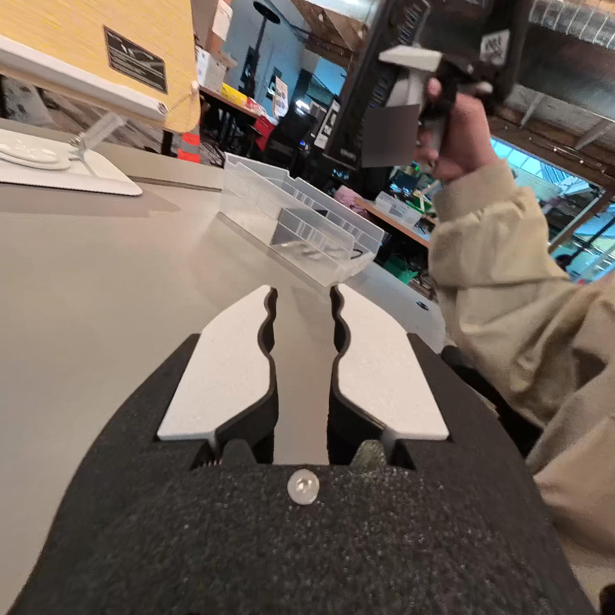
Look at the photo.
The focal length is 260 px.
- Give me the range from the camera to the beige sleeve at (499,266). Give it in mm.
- 341 mm
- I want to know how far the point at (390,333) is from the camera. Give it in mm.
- 93 mm
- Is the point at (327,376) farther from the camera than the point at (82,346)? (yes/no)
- yes
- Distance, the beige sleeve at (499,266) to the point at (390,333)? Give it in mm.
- 341 mm
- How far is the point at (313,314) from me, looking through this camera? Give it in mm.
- 365 mm
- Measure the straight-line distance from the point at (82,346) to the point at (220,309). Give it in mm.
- 122 mm
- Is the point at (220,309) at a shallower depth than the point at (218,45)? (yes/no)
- yes
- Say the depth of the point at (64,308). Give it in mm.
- 203 mm
